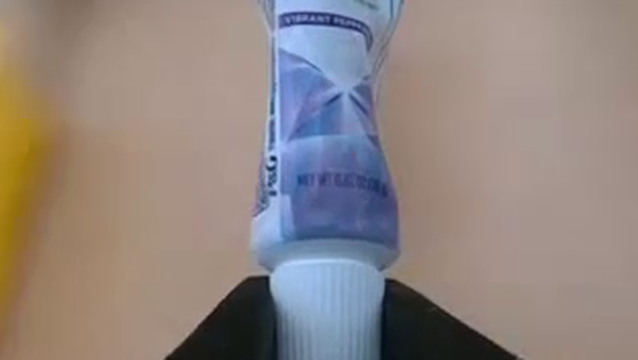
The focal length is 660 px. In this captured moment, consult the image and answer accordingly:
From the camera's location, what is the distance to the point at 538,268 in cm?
20.5

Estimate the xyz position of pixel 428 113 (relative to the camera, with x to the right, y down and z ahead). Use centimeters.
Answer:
(3.6, -2.2, 22.4)

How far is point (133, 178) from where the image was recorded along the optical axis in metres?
0.24

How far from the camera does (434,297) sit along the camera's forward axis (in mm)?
208

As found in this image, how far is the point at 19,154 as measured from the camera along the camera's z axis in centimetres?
24.5

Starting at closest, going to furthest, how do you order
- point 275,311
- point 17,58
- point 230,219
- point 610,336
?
point 275,311 < point 610,336 < point 230,219 < point 17,58

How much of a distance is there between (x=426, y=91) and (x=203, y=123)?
7.9 centimetres

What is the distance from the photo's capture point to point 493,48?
0.23 meters

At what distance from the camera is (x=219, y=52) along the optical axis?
24.4 centimetres

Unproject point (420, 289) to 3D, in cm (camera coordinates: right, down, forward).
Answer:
(3.1, 3.4, 21.0)

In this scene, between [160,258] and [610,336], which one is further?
[160,258]

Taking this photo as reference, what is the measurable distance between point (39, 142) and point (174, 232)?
0.07 meters

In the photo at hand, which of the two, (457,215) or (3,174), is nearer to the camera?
(457,215)

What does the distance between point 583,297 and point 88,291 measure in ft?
0.53

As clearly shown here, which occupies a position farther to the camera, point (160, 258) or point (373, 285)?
point (160, 258)

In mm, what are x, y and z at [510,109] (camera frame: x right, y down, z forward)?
(61, -22, 219)

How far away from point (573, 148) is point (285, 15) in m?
0.13

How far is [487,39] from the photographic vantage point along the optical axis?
0.23 metres

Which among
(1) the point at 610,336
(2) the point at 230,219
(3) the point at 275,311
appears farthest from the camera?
(2) the point at 230,219

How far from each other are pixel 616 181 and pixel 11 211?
209 millimetres

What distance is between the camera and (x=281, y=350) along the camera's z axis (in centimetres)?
9.5

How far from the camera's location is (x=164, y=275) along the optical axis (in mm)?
226

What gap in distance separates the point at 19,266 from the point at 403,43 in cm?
16.1
